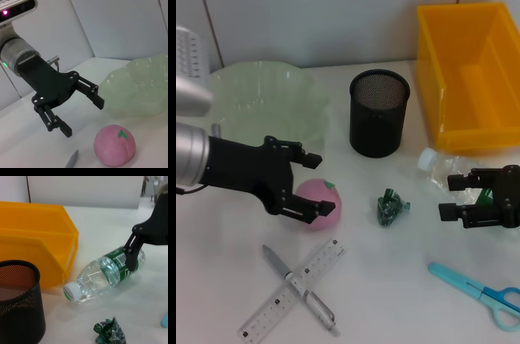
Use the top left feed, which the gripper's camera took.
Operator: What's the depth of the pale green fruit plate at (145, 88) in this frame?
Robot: 51.9 cm.
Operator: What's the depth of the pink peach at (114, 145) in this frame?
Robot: 33.1 cm.
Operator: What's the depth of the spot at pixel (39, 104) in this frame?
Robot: 32.3 cm.
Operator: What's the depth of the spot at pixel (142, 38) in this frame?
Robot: 63.1 cm.
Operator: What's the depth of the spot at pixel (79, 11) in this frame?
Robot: 83.8 cm.
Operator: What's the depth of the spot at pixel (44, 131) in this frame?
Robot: 53.8 cm.
